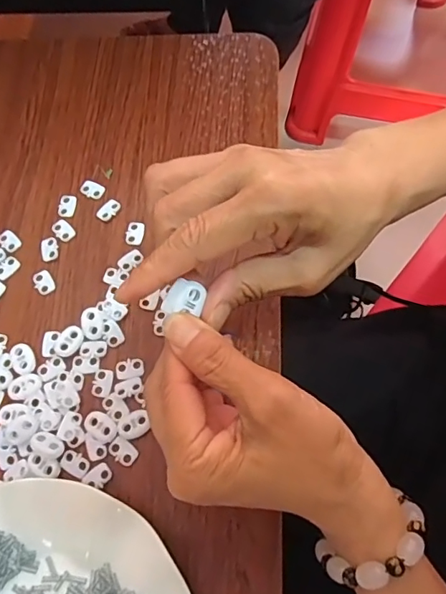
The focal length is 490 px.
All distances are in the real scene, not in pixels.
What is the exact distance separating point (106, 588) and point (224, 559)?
2.68 inches

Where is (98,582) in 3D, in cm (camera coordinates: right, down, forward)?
(-7.1, 16.2, 28.0)

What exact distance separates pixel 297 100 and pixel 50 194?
0.762 metres

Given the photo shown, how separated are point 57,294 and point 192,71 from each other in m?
0.232

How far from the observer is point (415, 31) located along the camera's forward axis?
3.779ft

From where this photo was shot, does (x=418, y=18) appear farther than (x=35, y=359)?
Yes

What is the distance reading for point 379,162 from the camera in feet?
0.847

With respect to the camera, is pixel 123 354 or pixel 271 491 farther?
pixel 123 354

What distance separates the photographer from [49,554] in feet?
0.946

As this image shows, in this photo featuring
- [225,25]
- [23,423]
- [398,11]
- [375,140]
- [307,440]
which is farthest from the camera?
[398,11]

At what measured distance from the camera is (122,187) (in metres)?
0.389

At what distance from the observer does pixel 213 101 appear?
419 mm

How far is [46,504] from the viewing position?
0.285 metres

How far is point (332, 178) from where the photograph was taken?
0.232 metres

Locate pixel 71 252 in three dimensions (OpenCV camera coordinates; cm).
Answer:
(-11.5, -3.4, 36.9)

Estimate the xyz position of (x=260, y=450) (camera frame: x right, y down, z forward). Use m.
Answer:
(0.016, 0.065, 0.210)

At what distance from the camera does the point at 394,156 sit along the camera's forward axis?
0.859 feet

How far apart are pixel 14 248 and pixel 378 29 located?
3.597 ft

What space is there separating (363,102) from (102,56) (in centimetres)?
60.5

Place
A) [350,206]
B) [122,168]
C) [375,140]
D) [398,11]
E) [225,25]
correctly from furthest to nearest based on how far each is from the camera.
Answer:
[398,11] > [225,25] > [122,168] > [375,140] > [350,206]

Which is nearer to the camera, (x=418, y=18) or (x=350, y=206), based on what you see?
(x=350, y=206)

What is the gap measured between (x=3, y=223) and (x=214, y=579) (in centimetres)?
29.3

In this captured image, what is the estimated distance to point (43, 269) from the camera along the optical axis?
36.4 centimetres
